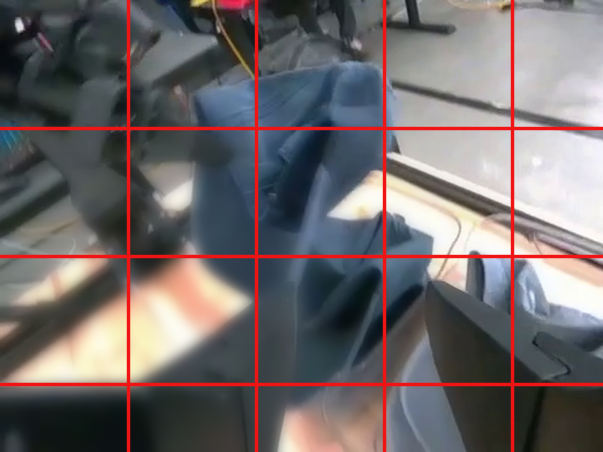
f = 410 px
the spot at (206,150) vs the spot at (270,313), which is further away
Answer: the spot at (206,150)
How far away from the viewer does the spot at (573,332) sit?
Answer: Approximately 27.2 centimeters.
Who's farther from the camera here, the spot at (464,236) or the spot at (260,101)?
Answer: The spot at (464,236) is further.
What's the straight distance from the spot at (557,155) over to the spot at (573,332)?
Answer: About 181.6 centimeters.
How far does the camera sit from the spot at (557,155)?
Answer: I'd estimate 175.9 centimeters.
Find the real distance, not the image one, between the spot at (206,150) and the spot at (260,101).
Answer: Just about 6.1 centimeters.
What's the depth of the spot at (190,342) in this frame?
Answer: Approximately 56.0 centimeters.
